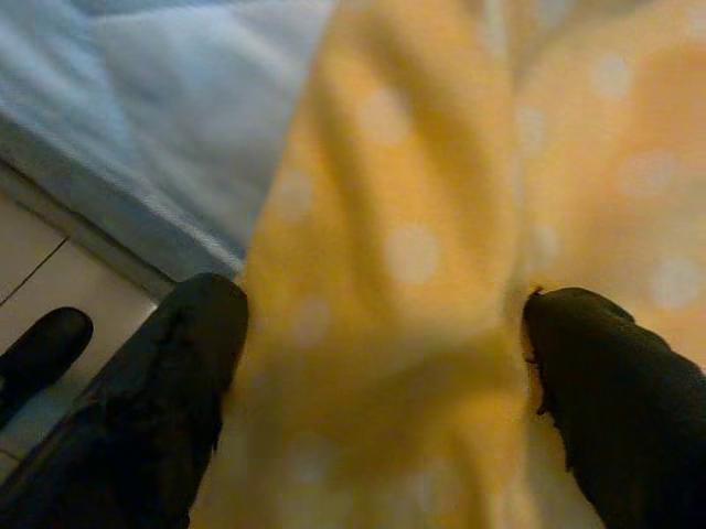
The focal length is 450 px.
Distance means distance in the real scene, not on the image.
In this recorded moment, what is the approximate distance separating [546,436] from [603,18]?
92mm

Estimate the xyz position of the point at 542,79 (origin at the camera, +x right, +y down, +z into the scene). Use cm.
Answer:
(3.9, -3.9, 9.4)

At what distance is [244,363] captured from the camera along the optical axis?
91mm

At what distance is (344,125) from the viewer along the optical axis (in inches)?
3.47

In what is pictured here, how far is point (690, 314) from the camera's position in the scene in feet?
0.326

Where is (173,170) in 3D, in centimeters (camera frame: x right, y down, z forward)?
(-6.4, -3.3, 15.7)

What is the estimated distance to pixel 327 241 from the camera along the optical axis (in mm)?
90

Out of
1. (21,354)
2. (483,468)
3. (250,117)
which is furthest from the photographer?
(21,354)

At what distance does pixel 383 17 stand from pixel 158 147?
0.098 meters

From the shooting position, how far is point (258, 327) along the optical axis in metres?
0.093

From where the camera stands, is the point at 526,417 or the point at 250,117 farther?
the point at 250,117

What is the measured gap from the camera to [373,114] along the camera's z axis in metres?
0.087

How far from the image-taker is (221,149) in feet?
0.452

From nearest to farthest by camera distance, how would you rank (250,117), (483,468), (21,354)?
(483,468)
(250,117)
(21,354)

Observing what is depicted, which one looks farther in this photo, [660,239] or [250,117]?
[250,117]

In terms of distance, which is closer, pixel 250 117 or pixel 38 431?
pixel 250 117

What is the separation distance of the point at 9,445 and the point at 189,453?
25.08 inches

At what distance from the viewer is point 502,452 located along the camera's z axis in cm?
8.4

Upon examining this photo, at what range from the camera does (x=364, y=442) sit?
90 millimetres

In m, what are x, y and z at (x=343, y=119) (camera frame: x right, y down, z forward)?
(-0.003, -0.028, 0.088)

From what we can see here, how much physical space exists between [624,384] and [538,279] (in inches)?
1.24

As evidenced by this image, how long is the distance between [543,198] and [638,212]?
23 millimetres

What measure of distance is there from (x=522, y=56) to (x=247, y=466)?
0.330 feet
